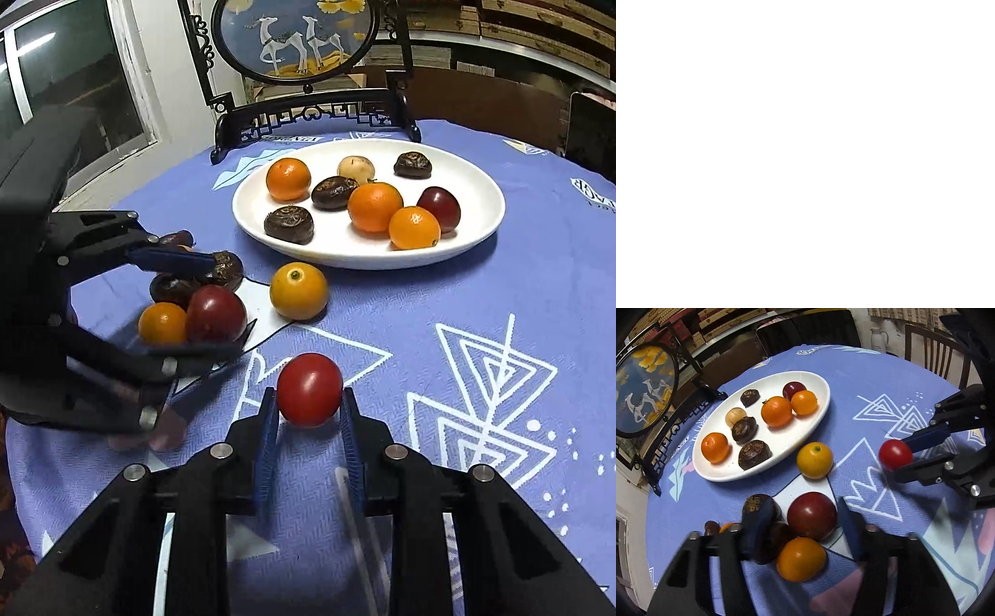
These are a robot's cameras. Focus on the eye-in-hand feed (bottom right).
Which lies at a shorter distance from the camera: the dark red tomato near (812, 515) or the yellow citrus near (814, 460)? the dark red tomato
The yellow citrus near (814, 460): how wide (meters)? 0.035 m
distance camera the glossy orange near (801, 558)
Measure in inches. 3.4 in
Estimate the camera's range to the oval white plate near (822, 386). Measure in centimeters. 19.8 cm
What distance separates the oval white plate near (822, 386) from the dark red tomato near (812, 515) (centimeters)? 18.3 cm
